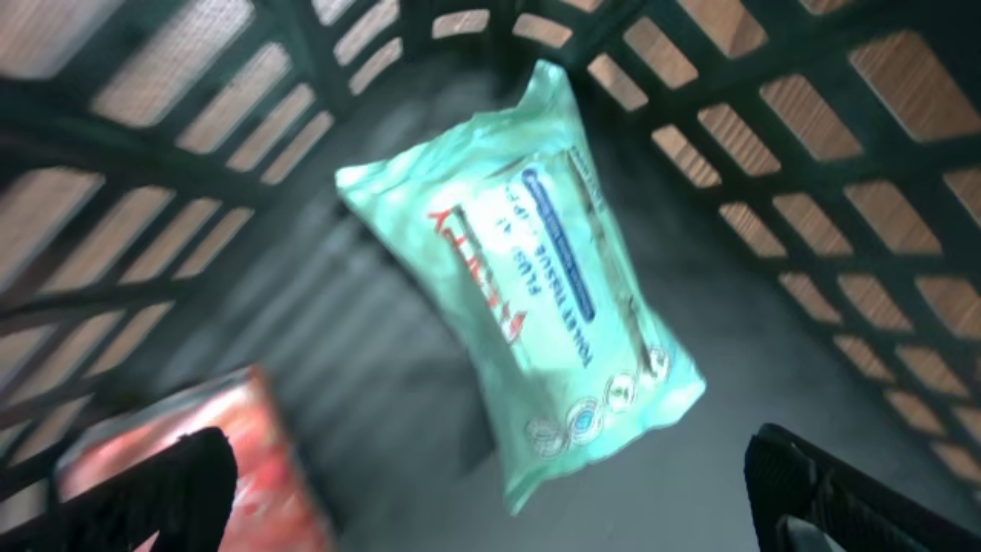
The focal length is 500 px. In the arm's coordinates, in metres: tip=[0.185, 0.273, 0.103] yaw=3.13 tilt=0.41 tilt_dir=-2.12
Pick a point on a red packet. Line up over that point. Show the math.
Red packet: at (278, 522)
Going straight down, the gripper lands at: (435, 346)
Gap right in the image ≈ -0.050 m
Gap up in the image ≈ -0.046 m
Image right, in the arm's axes = (cos(yaw), sin(yaw)) = (cos(3.13), sin(3.13)) = (-1.000, 0.012)
Image up, in the arm's axes = (-sin(yaw), cos(yaw)) = (-0.012, -1.000)
Move = gap right × image right + gap up × image up = -0.050 × (-1.000, 0.012) + (-0.046) × (-0.012, -1.000) = (0.051, 0.045) m
Goal = tip + move = (0.185, 0.273) + (0.051, 0.045) = (0.236, 0.318) m
Length of the move = √(0.051² + 0.045²) = 0.068 m
Lined up already (within 0.02 m)? 0.068 ≥ 0.02, so no
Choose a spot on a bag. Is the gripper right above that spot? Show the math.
Bag: at (482, 206)
Going straight down, the gripper lands at: (435, 346)
Gap right in the image ≈ 0.008 m
Gap up in the image ≈ 0.048 m
Image right, in the arm's axes = (cos(yaw), sin(yaw)) = (cos(3.13), sin(3.13)) = (-1.000, 0.012)
Image up, in the arm's axes = (-sin(yaw), cos(yaw)) = (-0.012, -1.000)
Move = gap right × image right + gap up × image up = 0.008 × (-1.000, 0.012) + 0.048 × (-0.012, -1.000) = (-0.009, -0.048) m
Goal = tip + move = (0.185, 0.273) + (-0.009, -0.048) = (0.176, 0.225) m
Length of the move = √((-0.009)² + (-0.048)²) = 0.049 m
Lined up (within 0.02 m)? 0.049 ≥ 0.02, so no
